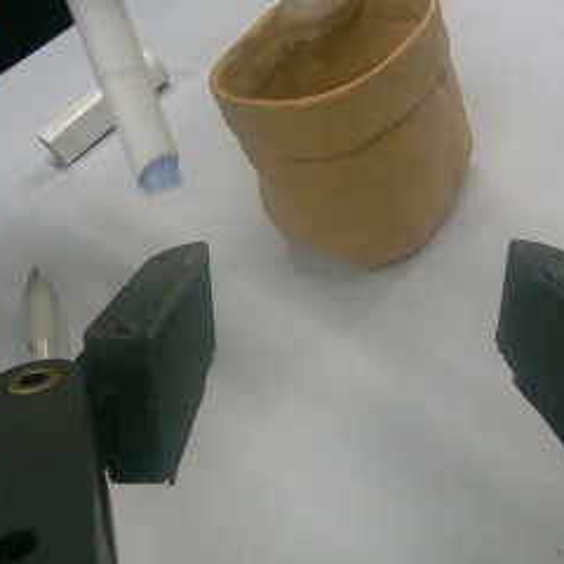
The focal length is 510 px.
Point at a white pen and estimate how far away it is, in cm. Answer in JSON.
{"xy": [41, 294], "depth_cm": 23.4}
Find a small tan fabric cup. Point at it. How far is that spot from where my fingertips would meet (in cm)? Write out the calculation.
Where the fingertips would meet: pixel (361, 311), depth ~ 11.2 cm
Small tan fabric cup: pixel (341, 104), depth ~ 13.7 cm
Forward = object depth - fingertip depth = 13.7 - 11.2 = 2.5 cm
Right of the fingertips ~ -0.3 cm
Down from the fingertips ~ -5.4 cm
Distance = sqrt(forward**2 + right**2 + down**2) = sqrt(2.5**2 + (-0.3)**2 + (-5.4)**2) = 6.0 cm
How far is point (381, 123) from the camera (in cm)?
14.6
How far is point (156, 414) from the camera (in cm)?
7.2
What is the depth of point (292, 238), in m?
0.195
